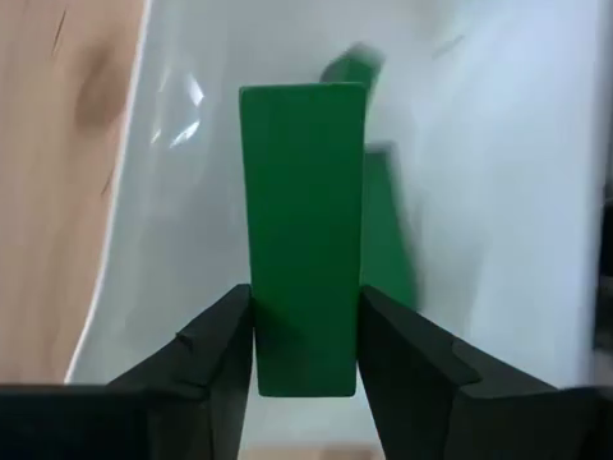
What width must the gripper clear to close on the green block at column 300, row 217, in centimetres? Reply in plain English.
Side to side, the width of the green block at column 300, row 217 is about 2.4 cm.
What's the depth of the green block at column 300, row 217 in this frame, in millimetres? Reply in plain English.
The camera is separated from the green block at column 300, row 217 by 88 mm.
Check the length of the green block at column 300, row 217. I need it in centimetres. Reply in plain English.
Lengthwise, the green block at column 300, row 217 comes in at around 7.2 cm.
